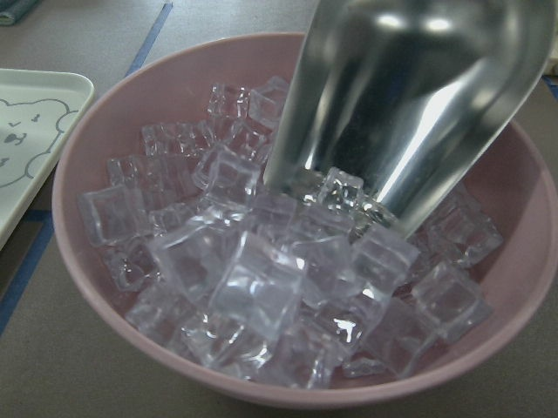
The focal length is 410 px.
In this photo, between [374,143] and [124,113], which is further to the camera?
[124,113]

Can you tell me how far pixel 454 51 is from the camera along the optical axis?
0.473 ft

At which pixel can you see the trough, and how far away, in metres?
[410,97], 0.149 metres

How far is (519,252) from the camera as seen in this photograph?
0.164 metres

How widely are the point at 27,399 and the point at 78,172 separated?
11.4 cm

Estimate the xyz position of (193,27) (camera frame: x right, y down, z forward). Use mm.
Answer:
(-92, -199, 438)

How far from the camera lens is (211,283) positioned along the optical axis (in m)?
0.147

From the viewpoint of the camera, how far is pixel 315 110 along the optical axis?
0.546ft

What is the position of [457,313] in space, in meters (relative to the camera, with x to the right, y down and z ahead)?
(0.071, 0.041, 0.162)

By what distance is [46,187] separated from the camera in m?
0.280

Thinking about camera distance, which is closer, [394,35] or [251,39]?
[394,35]

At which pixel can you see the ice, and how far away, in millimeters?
(261, 261), 152 millimeters

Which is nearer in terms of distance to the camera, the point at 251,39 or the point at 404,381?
the point at 404,381

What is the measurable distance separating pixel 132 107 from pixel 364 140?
0.119 meters

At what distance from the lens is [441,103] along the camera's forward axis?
148mm

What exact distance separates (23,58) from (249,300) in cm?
38.3

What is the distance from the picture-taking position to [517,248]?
0.166 m

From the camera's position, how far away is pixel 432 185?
0.166 metres

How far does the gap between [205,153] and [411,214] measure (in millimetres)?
108
